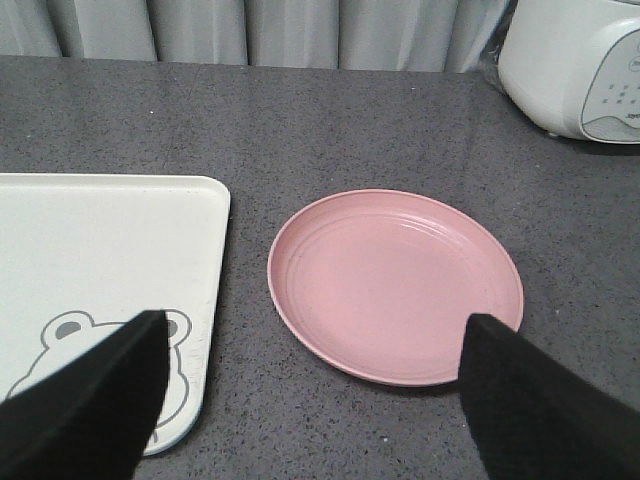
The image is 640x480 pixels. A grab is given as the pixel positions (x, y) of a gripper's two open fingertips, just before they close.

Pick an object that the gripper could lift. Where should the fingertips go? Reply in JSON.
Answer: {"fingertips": [[191, 331], [229, 334]]}

